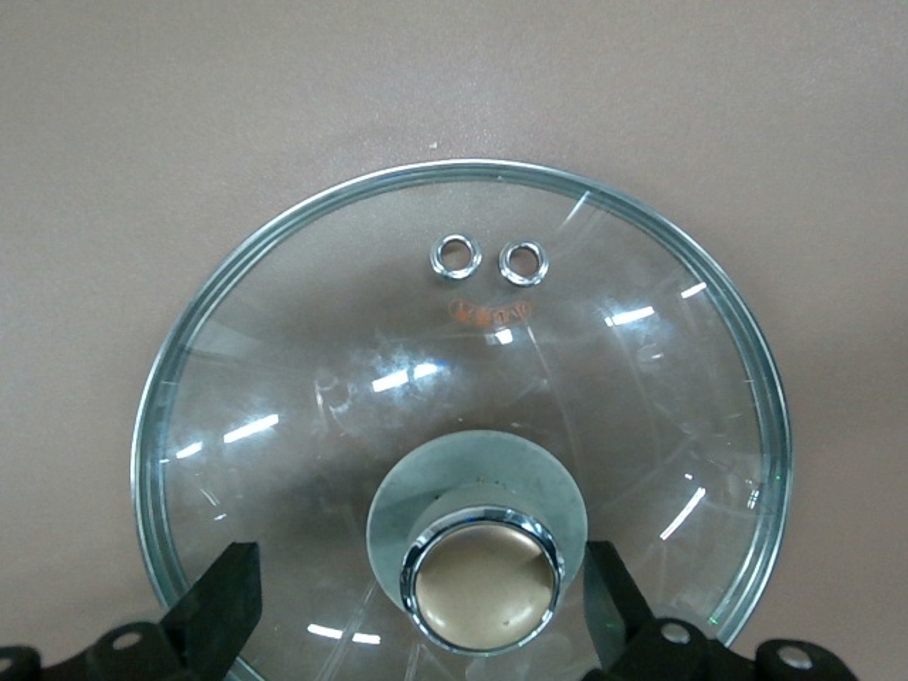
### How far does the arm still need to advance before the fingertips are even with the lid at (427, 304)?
37 millimetres

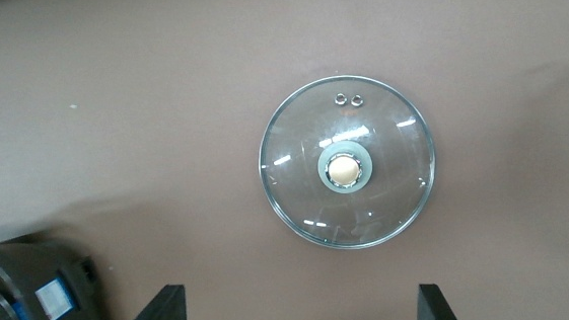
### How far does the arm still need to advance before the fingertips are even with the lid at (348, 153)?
346 millimetres

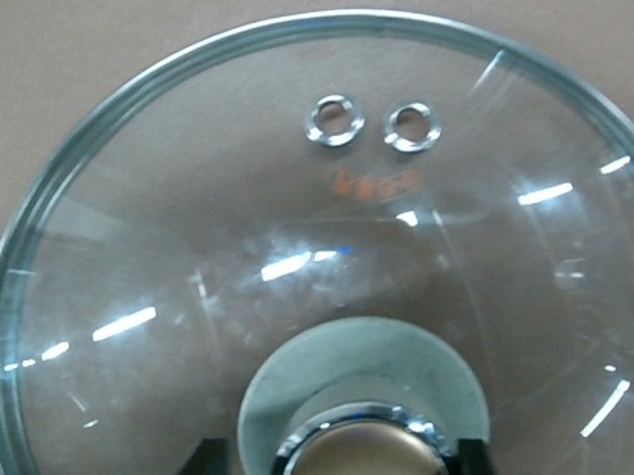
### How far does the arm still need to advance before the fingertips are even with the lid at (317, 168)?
29 millimetres

